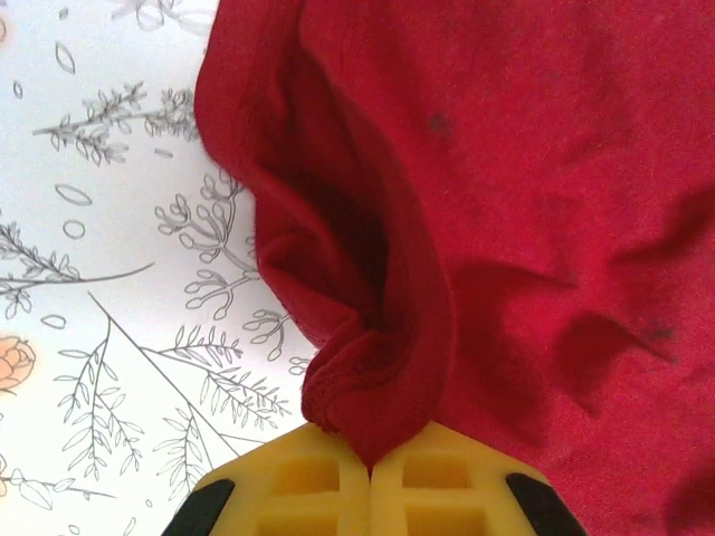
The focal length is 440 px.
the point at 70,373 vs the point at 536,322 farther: The point at 536,322
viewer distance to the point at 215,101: 15.0 cm
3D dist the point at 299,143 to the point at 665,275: 16.7 cm
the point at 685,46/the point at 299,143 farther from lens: The point at 685,46
